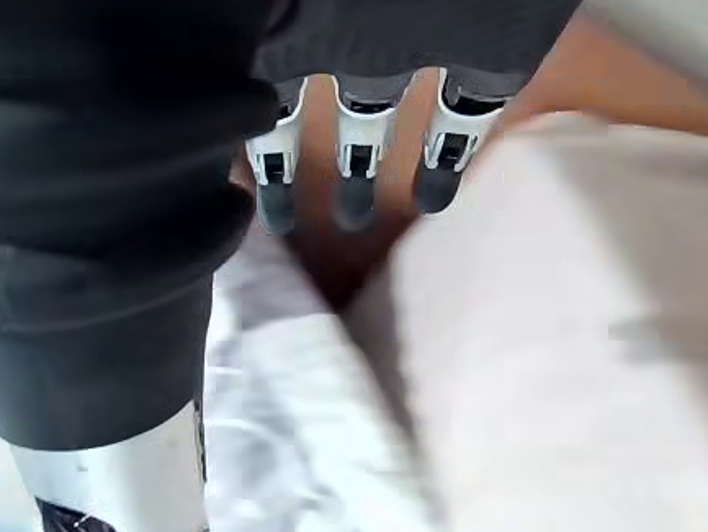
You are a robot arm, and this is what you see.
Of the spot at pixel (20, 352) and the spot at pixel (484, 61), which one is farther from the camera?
the spot at pixel (484, 61)
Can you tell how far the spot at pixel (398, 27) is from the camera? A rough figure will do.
0.08 metres
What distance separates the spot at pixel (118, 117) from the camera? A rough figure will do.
0.05 metres
